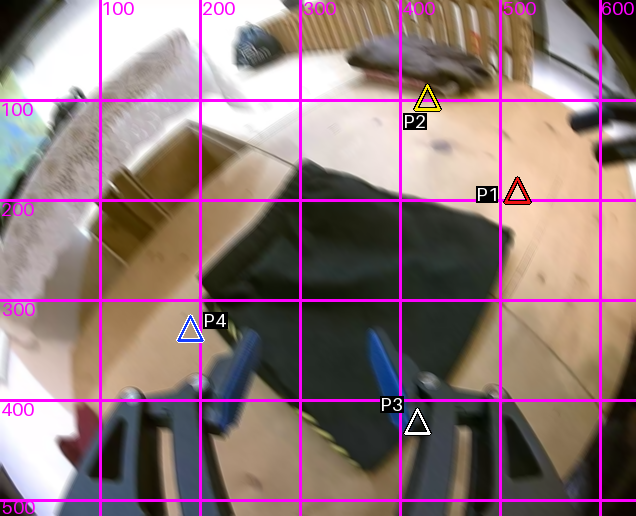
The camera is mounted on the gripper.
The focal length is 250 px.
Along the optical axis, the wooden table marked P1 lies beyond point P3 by 160 mm.
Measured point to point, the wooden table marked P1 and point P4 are 429 mm apart.
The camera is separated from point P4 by 248 mm.
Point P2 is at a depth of 368 mm.
